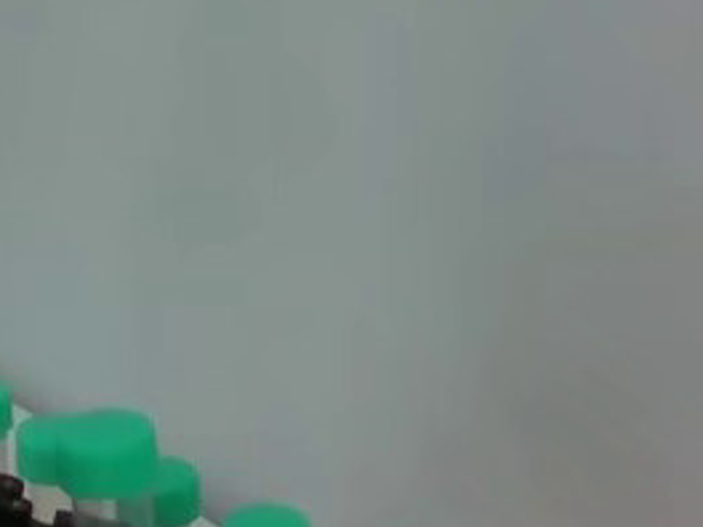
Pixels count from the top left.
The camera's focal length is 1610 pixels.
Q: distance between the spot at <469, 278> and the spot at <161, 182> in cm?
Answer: 12.9 centimeters
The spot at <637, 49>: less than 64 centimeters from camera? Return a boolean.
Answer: True
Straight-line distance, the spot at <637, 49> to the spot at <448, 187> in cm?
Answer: 7.1 centimeters
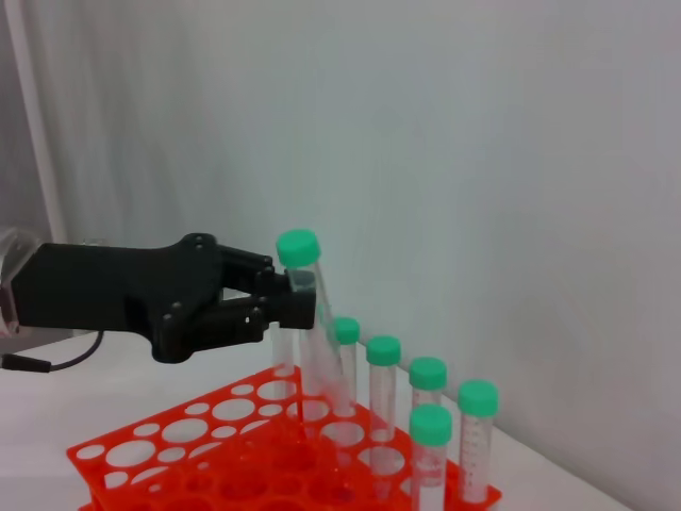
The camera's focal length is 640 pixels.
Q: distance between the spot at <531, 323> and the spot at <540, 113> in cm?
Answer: 13.4 centimeters
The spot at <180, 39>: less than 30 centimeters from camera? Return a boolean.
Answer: False
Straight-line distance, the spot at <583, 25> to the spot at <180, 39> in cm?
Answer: 48.4 centimeters
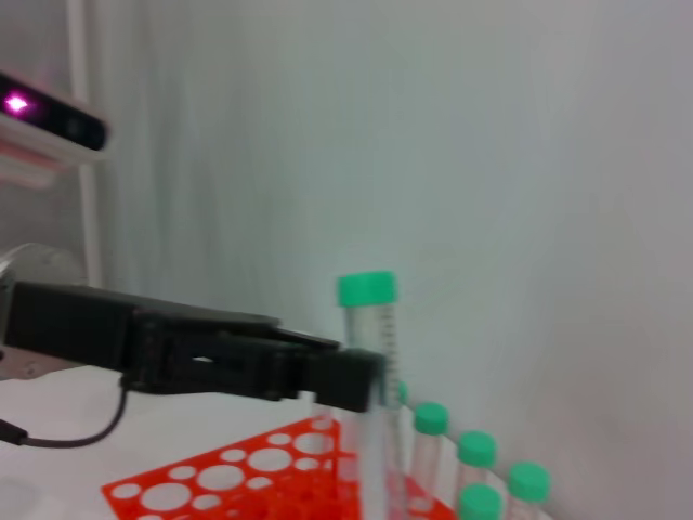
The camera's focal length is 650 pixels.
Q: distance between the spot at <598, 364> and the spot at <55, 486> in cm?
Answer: 35.4 centimeters
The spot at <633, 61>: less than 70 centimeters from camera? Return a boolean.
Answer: True
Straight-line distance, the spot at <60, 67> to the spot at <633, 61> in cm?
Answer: 88.9 centimeters
